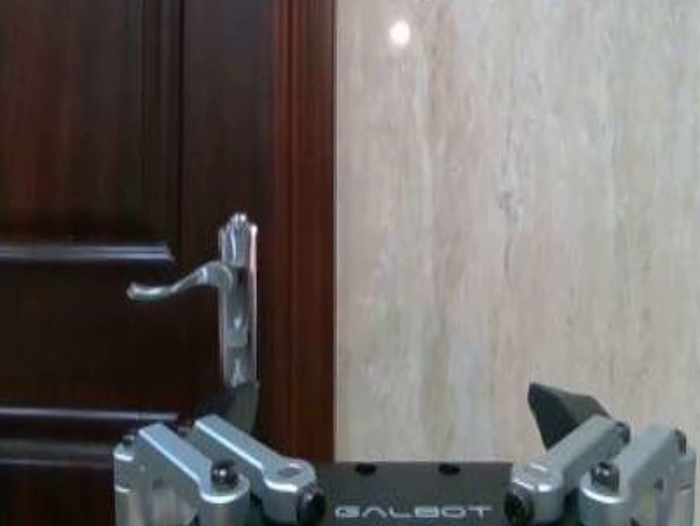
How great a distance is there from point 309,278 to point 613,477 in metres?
0.375

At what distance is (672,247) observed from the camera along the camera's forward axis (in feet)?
1.569

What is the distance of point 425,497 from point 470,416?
382 mm

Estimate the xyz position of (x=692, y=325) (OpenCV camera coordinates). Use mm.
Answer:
(292, 40, 479)

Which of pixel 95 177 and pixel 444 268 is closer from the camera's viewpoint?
pixel 444 268

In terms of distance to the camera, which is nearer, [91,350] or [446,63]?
[446,63]

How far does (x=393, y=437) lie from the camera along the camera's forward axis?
51.1 centimetres

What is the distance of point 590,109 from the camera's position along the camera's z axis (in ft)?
1.582

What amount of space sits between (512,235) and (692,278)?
154 mm

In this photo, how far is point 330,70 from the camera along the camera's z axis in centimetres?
48.6

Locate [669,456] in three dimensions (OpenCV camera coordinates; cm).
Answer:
(8.5, 3.9, 15.1)

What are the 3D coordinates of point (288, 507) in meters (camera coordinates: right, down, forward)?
(-0.013, 0.040, 0.129)

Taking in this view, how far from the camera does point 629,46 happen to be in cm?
47.7

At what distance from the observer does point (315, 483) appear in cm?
13.3

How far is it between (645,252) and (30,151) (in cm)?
64.1

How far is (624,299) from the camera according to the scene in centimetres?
48.4

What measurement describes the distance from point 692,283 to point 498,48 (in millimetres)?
224

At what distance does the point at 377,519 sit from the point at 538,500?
0.036 metres

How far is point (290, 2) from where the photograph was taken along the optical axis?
496mm

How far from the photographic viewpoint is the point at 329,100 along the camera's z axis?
1.598ft

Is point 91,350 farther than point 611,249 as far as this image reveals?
Yes
